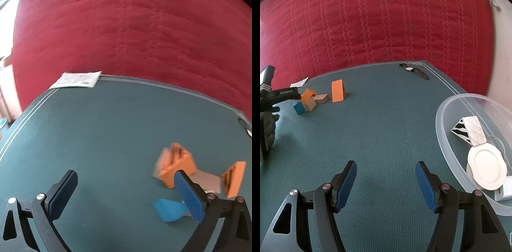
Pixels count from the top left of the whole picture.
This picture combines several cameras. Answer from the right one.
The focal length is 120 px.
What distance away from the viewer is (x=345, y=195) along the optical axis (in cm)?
7.4

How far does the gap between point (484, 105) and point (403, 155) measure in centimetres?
20.7

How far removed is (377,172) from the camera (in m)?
0.134

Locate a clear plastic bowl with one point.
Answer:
[447, 124]

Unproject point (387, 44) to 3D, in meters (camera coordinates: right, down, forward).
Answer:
(0.006, -0.390, 0.478)

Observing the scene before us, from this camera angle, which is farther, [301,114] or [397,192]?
[301,114]

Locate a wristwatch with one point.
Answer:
(414, 69)

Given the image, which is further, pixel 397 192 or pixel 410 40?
pixel 410 40

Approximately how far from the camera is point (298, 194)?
5.6cm

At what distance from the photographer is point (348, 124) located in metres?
0.206

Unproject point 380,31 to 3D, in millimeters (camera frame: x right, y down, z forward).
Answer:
(-25, -445, 432)

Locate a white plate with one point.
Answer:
(486, 170)

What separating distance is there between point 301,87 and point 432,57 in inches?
26.23

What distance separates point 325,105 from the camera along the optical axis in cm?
27.1

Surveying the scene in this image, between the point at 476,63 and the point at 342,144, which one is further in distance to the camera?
the point at 476,63

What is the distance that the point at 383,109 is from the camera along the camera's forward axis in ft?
0.750

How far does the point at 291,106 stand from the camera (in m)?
0.319

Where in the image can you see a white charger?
(508,187)

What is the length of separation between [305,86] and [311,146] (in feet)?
1.425

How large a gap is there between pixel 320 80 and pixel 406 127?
18.44 inches

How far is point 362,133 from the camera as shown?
185mm
